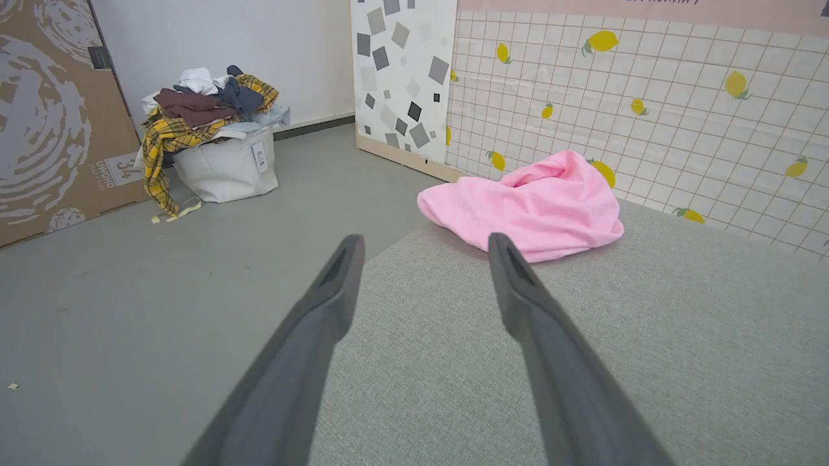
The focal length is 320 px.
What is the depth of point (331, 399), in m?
0.24
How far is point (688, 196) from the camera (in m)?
0.82
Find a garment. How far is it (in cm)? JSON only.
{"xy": [524, 207], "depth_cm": 36.1}
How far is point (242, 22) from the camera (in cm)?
139.4
